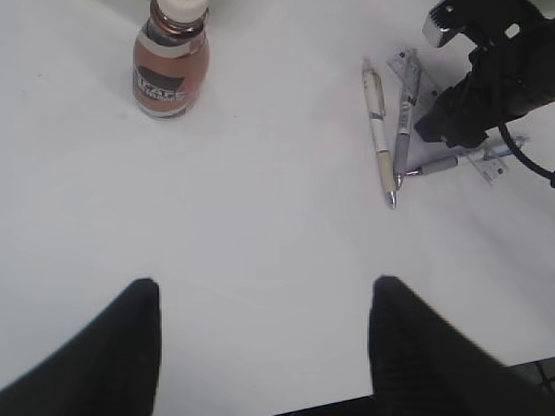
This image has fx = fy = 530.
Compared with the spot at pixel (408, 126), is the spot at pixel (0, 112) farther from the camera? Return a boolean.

false

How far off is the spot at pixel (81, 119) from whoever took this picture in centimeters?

44.1

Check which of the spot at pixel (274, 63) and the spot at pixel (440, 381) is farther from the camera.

spot at pixel (274, 63)

